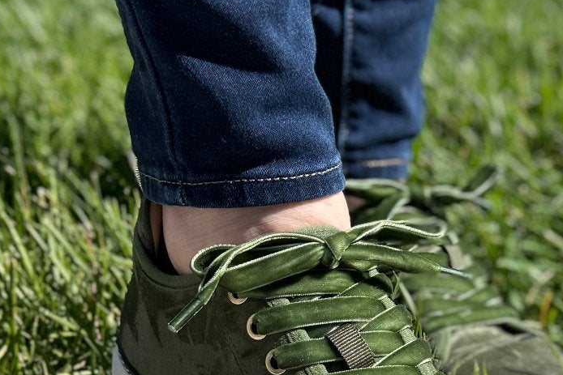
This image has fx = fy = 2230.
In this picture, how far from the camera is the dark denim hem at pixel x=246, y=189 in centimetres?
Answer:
101.0
